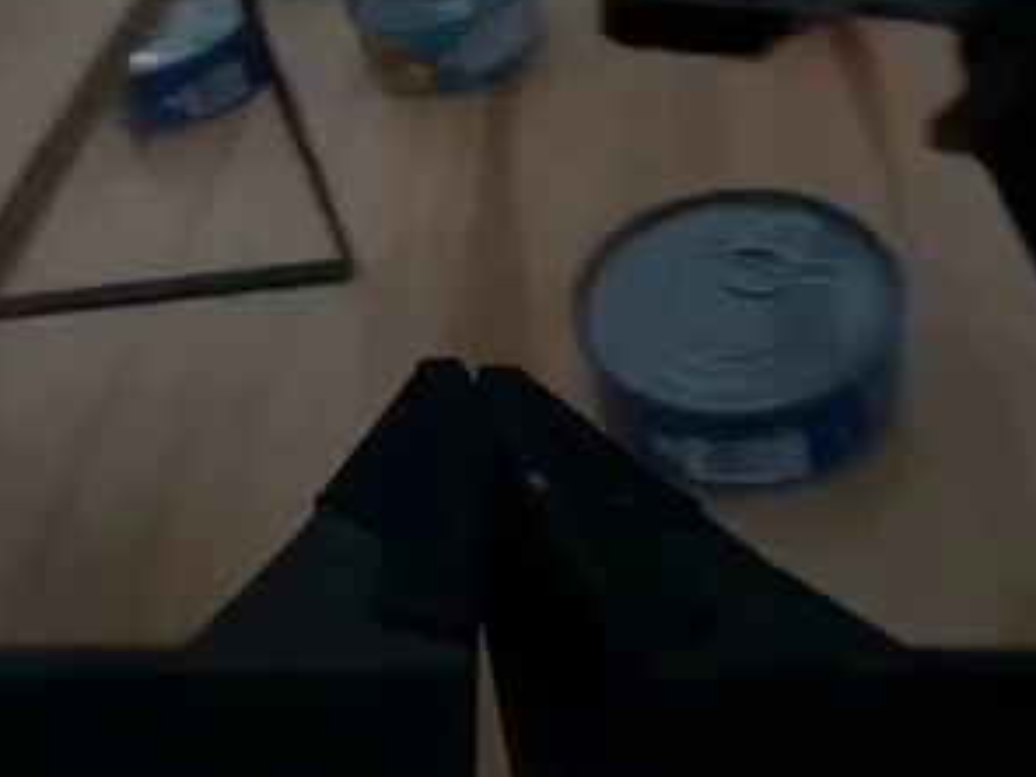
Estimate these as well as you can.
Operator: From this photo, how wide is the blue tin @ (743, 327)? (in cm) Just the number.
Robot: 8.0
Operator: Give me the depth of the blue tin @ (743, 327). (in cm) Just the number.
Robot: 29.2
